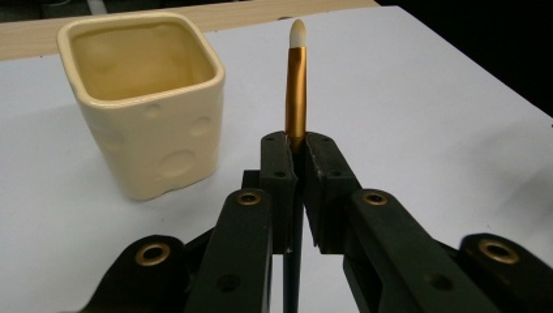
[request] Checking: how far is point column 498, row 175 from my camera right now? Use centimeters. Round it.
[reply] about 33 cm
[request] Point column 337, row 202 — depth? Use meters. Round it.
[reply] about 0.08 m
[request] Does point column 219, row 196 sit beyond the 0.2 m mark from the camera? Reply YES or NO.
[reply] YES
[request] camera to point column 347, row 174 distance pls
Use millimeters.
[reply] about 81 mm
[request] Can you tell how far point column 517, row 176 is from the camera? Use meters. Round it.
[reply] about 0.34 m
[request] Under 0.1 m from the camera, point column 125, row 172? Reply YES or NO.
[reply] NO
